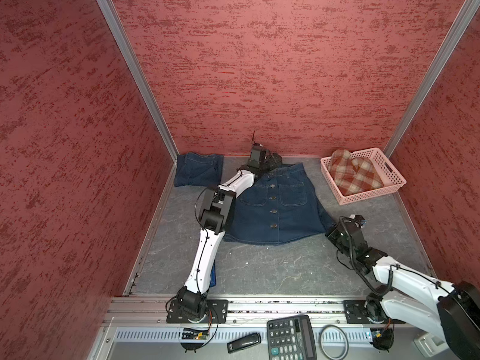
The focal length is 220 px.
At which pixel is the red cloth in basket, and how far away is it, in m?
(350, 175), 1.071 m
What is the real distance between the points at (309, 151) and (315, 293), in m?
0.731
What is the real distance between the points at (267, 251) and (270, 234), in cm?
7.2
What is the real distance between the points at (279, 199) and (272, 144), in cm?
32.6
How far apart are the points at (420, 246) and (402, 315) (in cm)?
50.0
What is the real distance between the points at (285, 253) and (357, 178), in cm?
54.0
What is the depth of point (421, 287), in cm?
48.8
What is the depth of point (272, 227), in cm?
95.8
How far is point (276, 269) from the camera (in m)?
0.850
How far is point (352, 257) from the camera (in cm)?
66.0
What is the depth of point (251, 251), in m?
0.898
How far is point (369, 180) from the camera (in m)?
1.111
